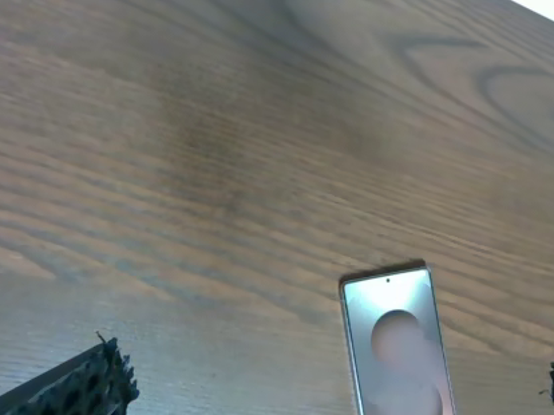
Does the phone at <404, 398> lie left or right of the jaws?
right
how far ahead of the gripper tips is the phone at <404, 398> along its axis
17.1 cm
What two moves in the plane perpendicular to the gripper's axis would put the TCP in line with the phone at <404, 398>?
right by 5.6 cm / down by 20.3 cm
